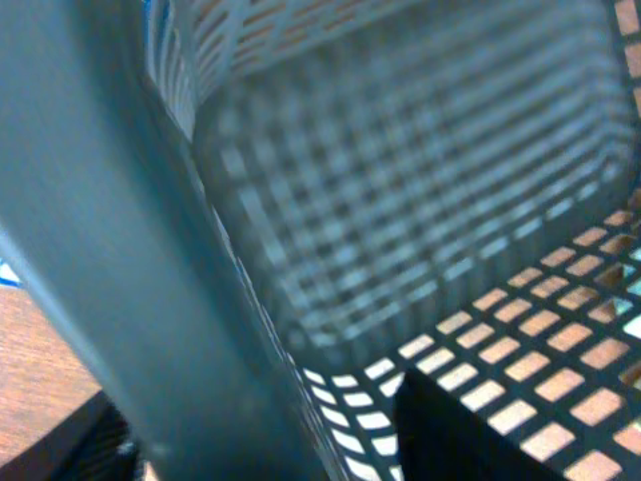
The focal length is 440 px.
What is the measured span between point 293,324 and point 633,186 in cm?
32.3

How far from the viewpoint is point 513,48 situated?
1.188 feet

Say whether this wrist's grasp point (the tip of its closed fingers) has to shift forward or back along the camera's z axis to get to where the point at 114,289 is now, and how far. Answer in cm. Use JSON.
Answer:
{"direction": "back", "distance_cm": 4.7}

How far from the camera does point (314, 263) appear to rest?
326 millimetres

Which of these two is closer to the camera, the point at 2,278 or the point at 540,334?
the point at 2,278

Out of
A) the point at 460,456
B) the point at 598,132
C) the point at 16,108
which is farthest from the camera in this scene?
the point at 598,132

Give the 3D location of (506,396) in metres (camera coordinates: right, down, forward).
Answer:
(0.111, 0.094, 0.269)

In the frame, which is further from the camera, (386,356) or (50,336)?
(386,356)

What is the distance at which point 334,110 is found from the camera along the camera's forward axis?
0.316 m

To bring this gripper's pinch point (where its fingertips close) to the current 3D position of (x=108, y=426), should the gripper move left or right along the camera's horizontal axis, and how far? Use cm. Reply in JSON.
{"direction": "left", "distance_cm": 2.4}

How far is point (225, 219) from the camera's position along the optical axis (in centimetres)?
29.9

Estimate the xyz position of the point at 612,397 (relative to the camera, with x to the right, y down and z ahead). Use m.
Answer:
(0.155, 0.084, 0.241)

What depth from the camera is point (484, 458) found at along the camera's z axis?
6.2 cm

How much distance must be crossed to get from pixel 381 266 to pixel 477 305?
8.9 centimetres

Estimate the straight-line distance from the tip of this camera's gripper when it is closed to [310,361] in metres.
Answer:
0.247

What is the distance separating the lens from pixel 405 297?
1.170 feet

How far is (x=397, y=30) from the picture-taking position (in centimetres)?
32.5

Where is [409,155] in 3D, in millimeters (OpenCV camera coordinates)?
(68, -66, 342)

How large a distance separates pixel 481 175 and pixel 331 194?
0.133 m

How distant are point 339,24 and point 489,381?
261 millimetres

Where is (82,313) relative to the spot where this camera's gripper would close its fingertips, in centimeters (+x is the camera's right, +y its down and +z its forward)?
(-1.9, -2.6, -4.8)

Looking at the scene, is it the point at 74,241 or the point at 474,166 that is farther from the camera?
the point at 474,166

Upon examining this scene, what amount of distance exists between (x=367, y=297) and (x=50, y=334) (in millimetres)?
235

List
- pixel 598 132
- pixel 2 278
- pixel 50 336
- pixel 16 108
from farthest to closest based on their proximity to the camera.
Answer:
pixel 598 132 → pixel 50 336 → pixel 2 278 → pixel 16 108

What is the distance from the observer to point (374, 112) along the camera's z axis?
1.074 feet

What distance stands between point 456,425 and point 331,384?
277mm

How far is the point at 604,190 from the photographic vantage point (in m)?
0.407
